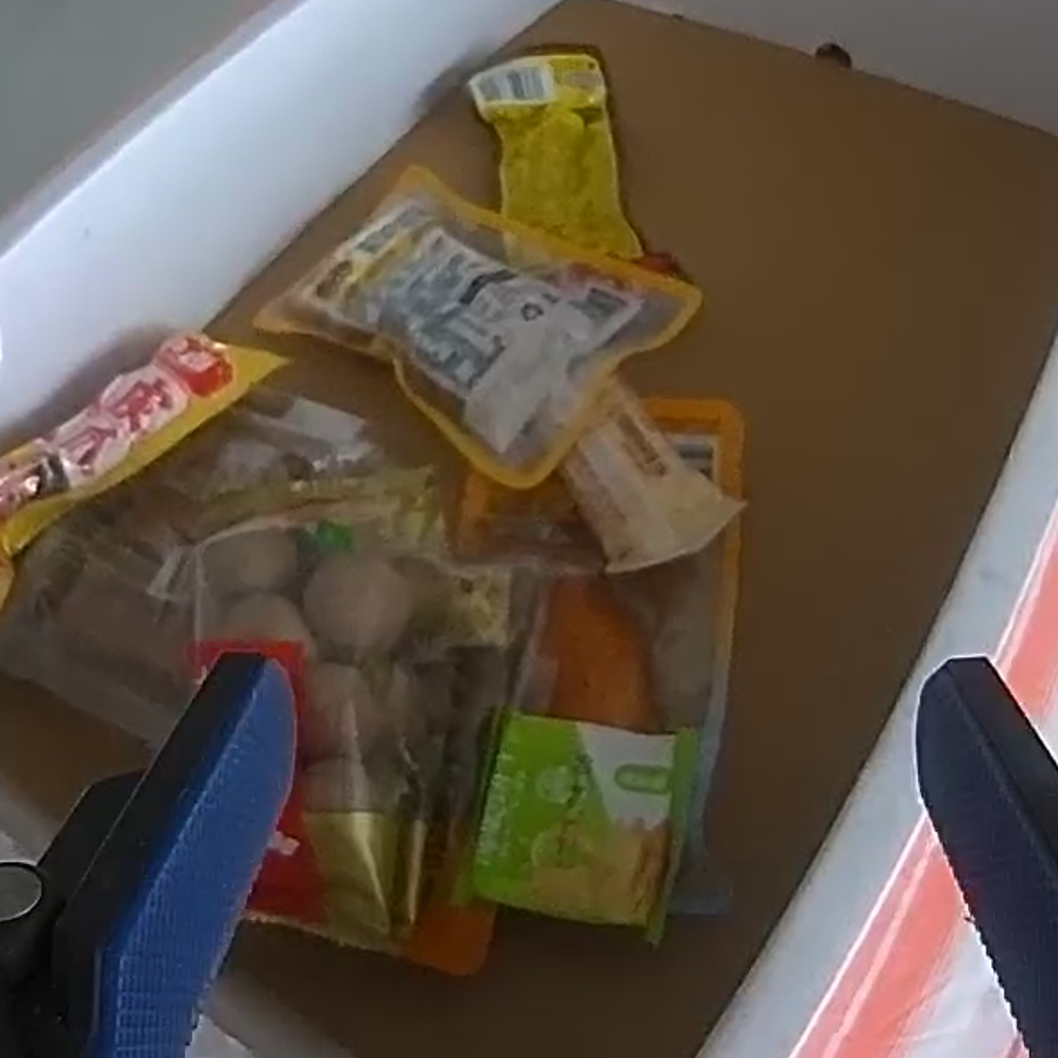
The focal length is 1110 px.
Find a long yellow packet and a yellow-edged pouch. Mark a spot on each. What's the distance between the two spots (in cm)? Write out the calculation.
Long yellow packet: pixel (557, 139), depth ≈ 43.8 cm
Yellow-edged pouch: pixel (485, 327), depth ≈ 36.1 cm
Difference in the image plane ≈ 8.2 cm
Depth difference = 43.8 - 36.1 = 7.7 cm
Total distance = √(difference in the image plane² + depth difference²) = √(8.2² + 7.7²) = 11.2 cm
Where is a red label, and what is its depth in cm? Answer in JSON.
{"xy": [295, 882], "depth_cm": 23.0}
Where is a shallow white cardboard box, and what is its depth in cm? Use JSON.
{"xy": [252, 94], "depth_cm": 37.6}
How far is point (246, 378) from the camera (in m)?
0.353
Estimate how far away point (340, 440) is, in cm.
35.5
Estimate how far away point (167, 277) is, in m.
0.375
